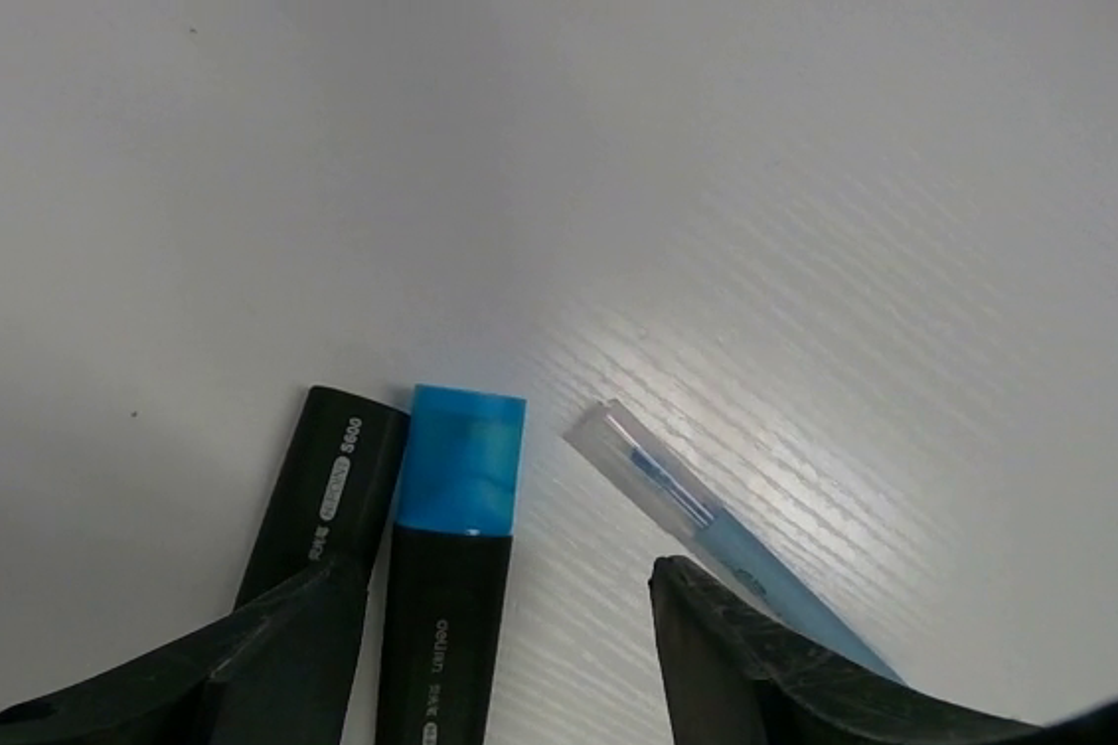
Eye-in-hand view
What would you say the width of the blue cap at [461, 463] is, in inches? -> The blue cap at [461, 463]: about 1 in.
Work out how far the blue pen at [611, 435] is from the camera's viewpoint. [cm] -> The camera is 19 cm from the blue pen at [611, 435].
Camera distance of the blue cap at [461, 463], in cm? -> The depth is 17 cm.
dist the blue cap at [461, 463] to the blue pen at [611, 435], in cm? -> Looks like 4 cm.
